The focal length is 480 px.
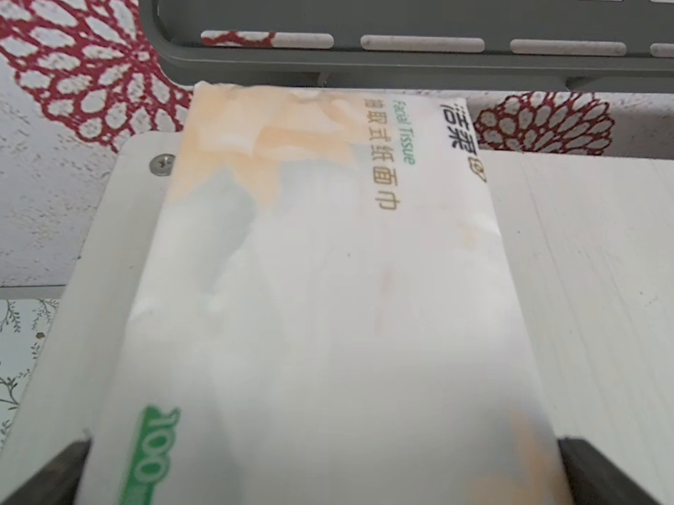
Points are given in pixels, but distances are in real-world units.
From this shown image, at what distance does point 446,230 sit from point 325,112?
48 mm

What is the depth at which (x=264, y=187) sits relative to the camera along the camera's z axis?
118 millimetres

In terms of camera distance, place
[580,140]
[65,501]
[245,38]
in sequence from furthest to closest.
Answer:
[580,140]
[245,38]
[65,501]

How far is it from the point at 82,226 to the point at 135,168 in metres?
0.348

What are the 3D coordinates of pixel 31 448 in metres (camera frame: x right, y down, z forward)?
(-0.081, 0.047, 0.133)

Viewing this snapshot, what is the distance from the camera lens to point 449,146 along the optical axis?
0.435 ft

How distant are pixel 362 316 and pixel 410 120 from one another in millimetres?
63

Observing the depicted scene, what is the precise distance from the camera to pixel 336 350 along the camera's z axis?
9.5cm

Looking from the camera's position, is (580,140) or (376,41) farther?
(580,140)

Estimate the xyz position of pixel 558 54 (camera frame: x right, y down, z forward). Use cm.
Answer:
(12.7, -10.8, 26.4)

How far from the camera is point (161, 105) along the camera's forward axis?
38.8 centimetres

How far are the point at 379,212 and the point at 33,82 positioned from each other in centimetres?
36.5

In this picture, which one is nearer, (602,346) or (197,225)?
(197,225)

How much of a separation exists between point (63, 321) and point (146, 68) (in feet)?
0.871

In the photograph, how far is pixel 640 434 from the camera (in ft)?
0.477

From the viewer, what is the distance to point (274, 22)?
250 mm

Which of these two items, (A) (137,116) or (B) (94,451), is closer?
(B) (94,451)

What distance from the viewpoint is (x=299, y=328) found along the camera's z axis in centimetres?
9.7

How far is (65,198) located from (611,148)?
0.527 meters

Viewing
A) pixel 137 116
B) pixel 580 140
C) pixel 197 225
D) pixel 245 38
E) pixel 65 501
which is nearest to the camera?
pixel 65 501

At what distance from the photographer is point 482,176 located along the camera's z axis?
12.8cm

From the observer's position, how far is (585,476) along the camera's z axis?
86 mm

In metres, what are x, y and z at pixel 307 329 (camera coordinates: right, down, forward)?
(-0.006, 0.014, 0.097)
